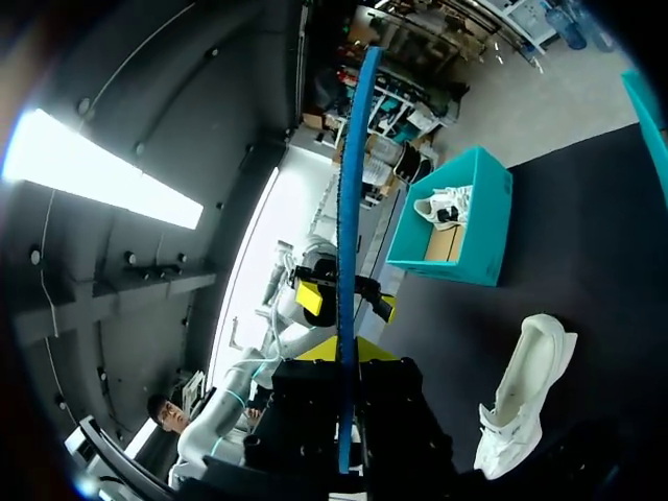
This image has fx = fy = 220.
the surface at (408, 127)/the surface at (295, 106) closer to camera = The surface at (408, 127)
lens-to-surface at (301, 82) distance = 3.1 m
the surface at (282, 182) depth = 4.6 m
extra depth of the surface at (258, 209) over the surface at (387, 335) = 3.6 m
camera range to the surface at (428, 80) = 2.3 m
